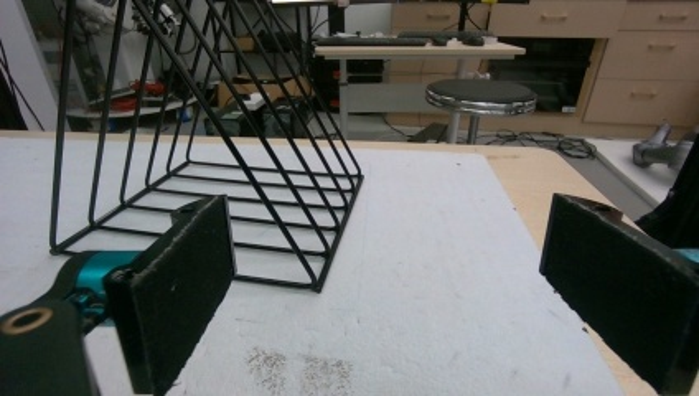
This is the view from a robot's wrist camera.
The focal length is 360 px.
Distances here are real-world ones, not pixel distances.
What distance is there between the point at (187, 289) and the point at (432, 139)? No need to be exact.
about 223 cm
Along the viewing direction, how far away is the point at (436, 236)? No need to be exact.
about 26 cm
Estimate how far from the lens the point at (615, 311) is. No need to be exact.
about 8 cm
What depth would a depth sensor at the camera report for the point at (406, 71)? No need to be exact.
about 233 cm
